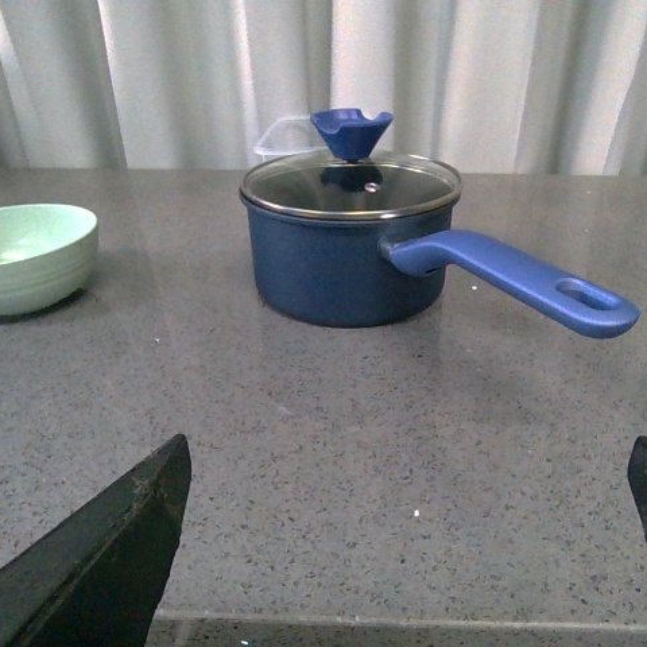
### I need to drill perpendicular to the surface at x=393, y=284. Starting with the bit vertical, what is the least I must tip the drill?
About 82 deg

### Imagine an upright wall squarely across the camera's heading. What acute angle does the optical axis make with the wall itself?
About 60 deg

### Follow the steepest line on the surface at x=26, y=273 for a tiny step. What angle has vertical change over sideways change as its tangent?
About 79 deg

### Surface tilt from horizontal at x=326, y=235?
About 85 deg

